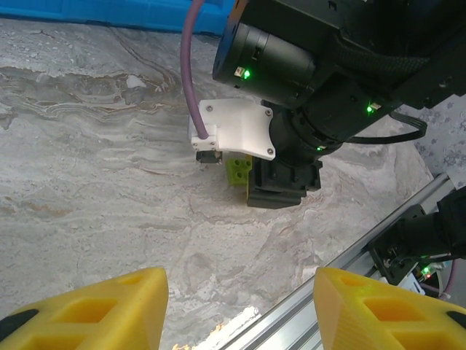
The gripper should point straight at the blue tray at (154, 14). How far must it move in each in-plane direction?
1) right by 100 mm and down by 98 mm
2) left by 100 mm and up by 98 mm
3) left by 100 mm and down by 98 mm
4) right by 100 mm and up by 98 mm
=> 2
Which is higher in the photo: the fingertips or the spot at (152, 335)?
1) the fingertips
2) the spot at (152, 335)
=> 1
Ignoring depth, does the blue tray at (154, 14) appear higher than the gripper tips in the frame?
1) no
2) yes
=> 2
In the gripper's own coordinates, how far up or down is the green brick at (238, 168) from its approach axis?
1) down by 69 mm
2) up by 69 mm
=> 1
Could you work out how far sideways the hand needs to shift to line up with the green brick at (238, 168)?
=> Left by 2 mm
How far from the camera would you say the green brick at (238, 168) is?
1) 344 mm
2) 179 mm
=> 1
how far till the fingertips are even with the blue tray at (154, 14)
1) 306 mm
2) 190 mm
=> 1
